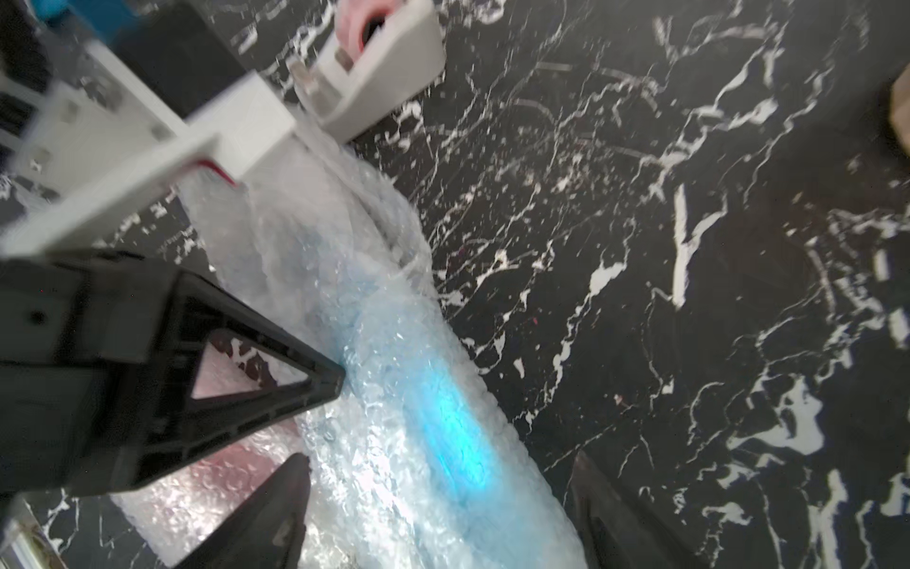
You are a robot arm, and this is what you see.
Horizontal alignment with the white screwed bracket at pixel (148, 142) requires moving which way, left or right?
left
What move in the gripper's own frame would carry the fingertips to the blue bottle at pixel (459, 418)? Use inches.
right 0.3 / down 1.2 / forward 1.9
